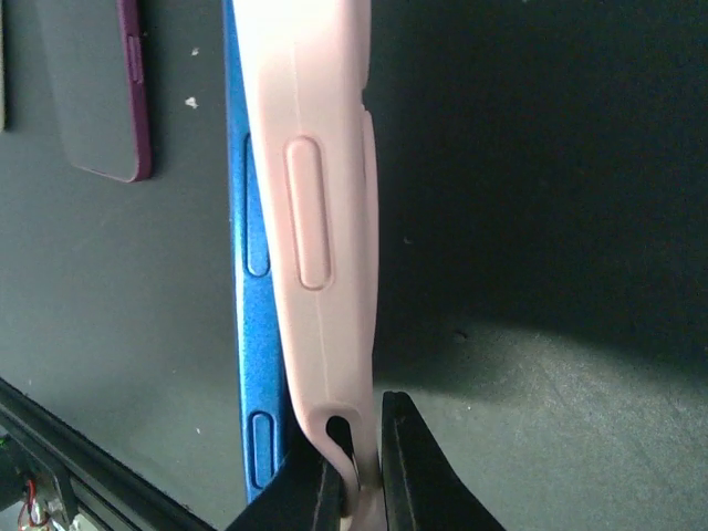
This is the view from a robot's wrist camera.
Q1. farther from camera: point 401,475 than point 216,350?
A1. no

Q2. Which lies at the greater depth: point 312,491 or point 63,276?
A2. point 63,276

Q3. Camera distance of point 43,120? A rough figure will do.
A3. 0.24 m

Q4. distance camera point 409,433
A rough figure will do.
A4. 0.08 m

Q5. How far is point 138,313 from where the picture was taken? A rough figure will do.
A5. 0.23 m

